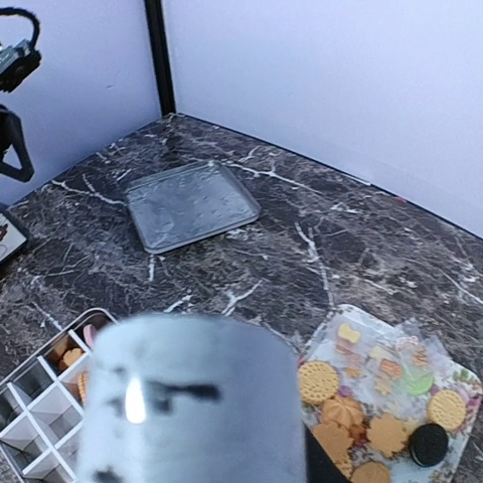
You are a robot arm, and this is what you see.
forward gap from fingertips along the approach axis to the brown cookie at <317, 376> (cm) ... 17.3
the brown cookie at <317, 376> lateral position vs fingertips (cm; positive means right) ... +10.6
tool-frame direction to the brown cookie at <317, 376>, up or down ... down
